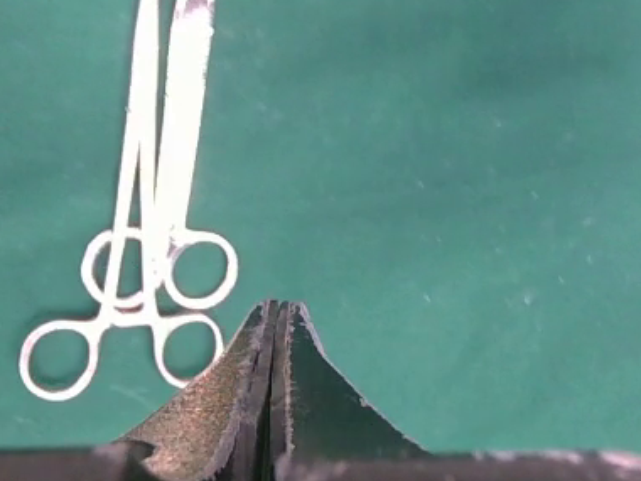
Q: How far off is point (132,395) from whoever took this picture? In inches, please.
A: 9.4 in.
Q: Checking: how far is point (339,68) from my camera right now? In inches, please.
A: 9.0 in.
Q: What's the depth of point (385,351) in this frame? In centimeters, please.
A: 27.8 cm.
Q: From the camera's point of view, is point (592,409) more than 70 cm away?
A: No.
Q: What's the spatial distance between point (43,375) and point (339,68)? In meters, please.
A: 0.146 m.
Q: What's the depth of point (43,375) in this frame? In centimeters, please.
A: 22.3 cm.
